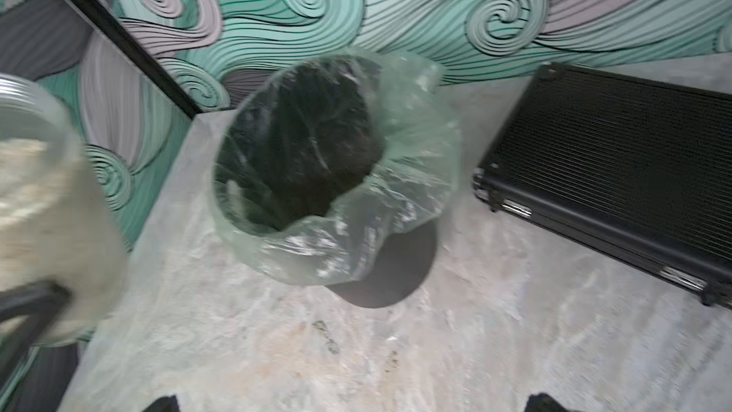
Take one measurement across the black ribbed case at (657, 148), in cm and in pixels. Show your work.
Physical size ≈ 22.5 cm
Edges: (636, 267), (669, 83)
Size in pixels = sqrt((669 - 636)^2 + (267 - 83)^2) = 187 px
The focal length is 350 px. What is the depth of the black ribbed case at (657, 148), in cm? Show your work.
Distance from the camera = focal length * physical size / size in pixels = 350 * 22.5 / 187 = 42.1 cm
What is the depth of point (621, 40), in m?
0.514
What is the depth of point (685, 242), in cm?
34.8
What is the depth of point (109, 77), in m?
0.730
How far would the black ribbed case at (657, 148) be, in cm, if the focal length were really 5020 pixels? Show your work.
Distance from the camera = focal length * physical size / size in pixels = 5020 * 22.5 / 187 = 604.0 cm
